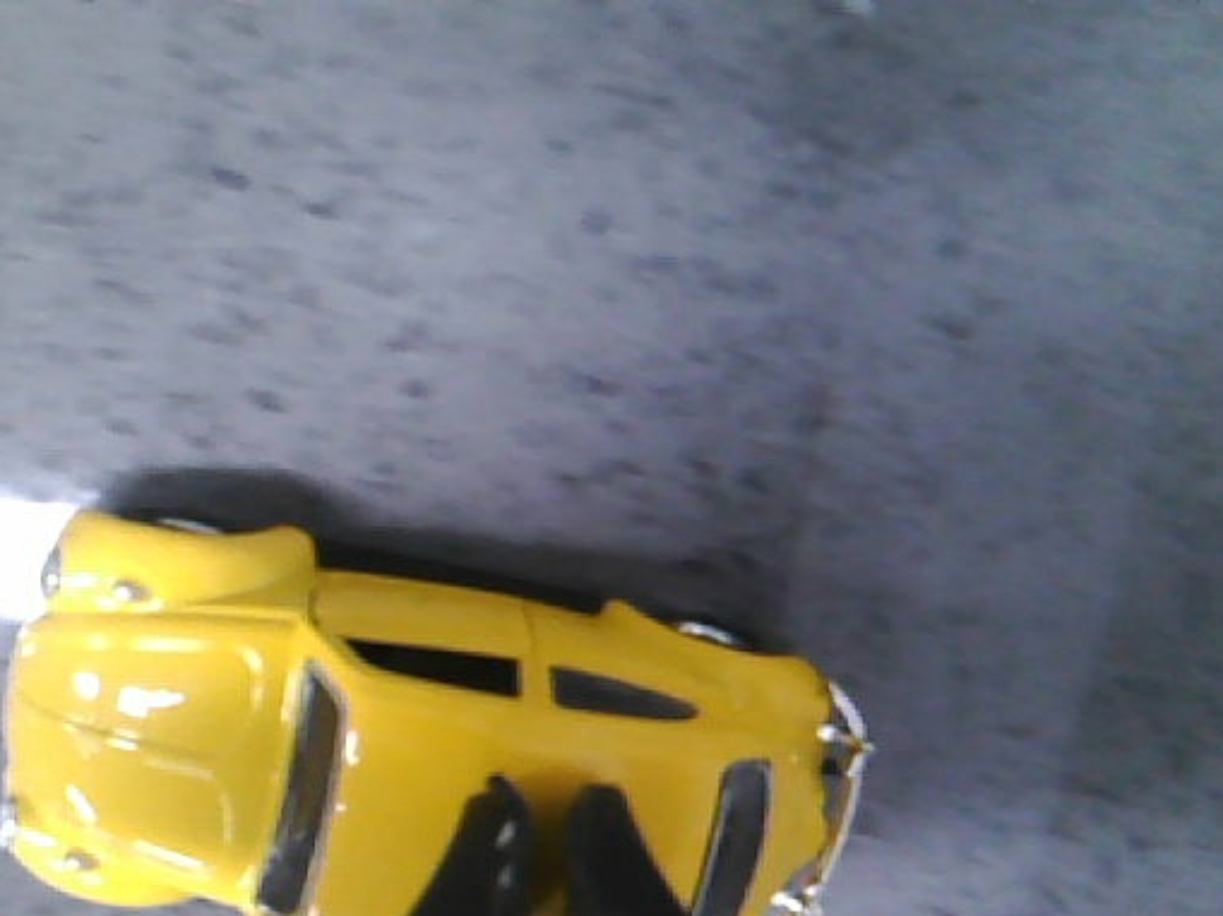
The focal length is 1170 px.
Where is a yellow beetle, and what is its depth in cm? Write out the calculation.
Pixel: (260, 732)
Opposite edges: (11, 676), (833, 862)
Span in pixels = sqrt((833 - 11)^2 + (862 - 676)^2) = 843 px
Real span ≈ 9.7 cm
Depth = focal length * real span / span in pixels = 1170 * 9.7 / 843 = 13.5 cm
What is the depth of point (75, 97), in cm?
13.7
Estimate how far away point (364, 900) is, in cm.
12.2
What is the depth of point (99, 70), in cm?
13.7
